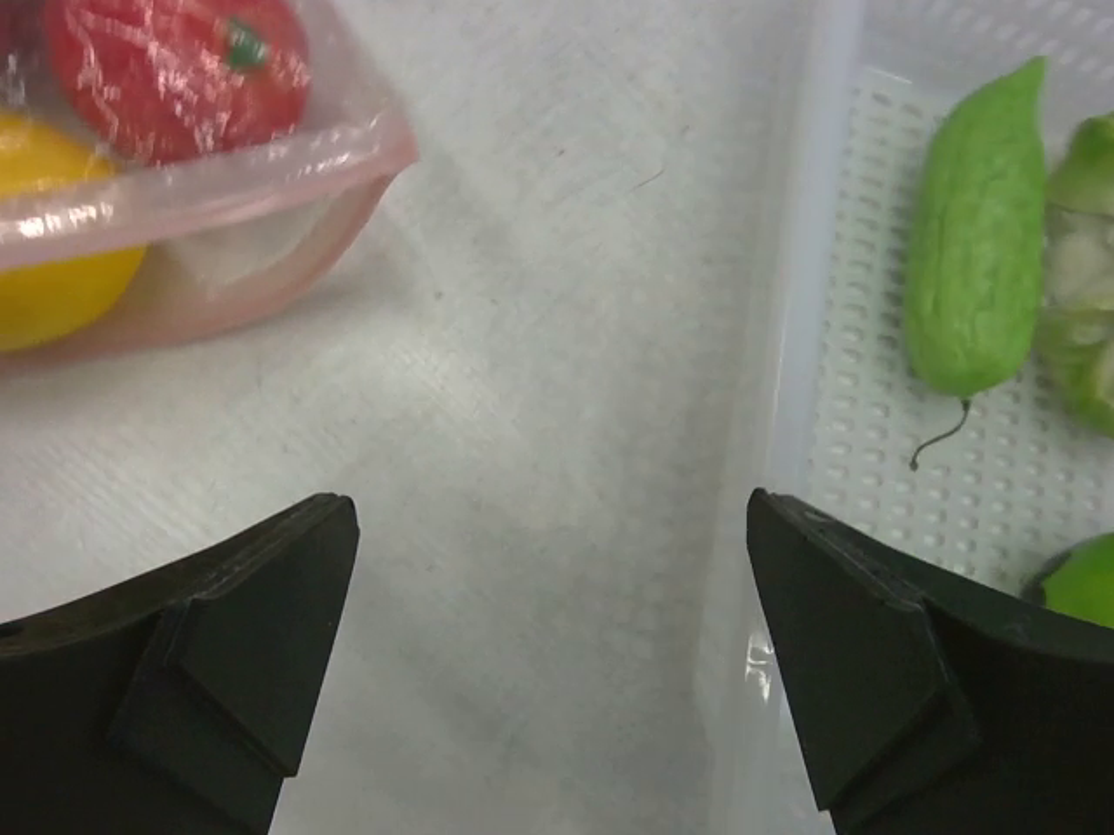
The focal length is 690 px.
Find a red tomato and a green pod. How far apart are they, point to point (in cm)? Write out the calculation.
Red tomato: at (176, 79), depth ~ 18.8 cm
Green pod: at (972, 273), depth ~ 24.3 cm
Difference across the image ~ 25.8 cm
Depth difference = 24.3 - 18.8 = 5.5 cm
Straight-line distance = sqrt(difference across the image**2 + depth difference**2) = sqrt(25.8**2 + 5.5**2) = 26.4 cm
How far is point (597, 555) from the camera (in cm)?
24.8
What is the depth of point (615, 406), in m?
0.255
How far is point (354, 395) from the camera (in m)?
0.236
